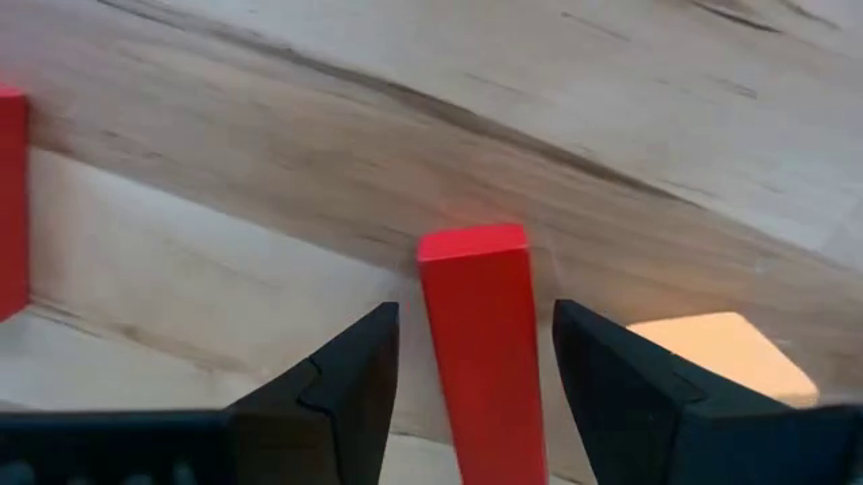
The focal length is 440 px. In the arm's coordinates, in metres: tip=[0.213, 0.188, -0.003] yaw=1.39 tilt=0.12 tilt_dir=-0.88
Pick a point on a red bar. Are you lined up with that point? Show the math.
Red bar: pixel (479, 337)
Going straight down, the gripper lands at: (480, 318)
Offset right in the image ~ 0.000 m
Offset up in the image ~ 0.001 m
Image right, in the arm's axes = (cos(yaw), sin(yaw)) = (cos(1.39), sin(1.39)) = (0.180, 0.984)
Image up, in the arm's axes = (-sin(yaw), cos(yaw)) = (-0.984, 0.180)
Move = offset right * image right + offset up * image up = 0.000 * (0.180, 0.984) + 0.001 * (-0.984, 0.180) = (-0.001, 0.000) m
Target = tip + move = (0.213, 0.188) + (-0.001, 0.000) = (0.212, 0.188) m
Distance to move = sqrt((-0.001)**2 + 0.000**2) = 0.001 m
Lined up (within 0.02 m)? 0.001 < 0.02, so yes
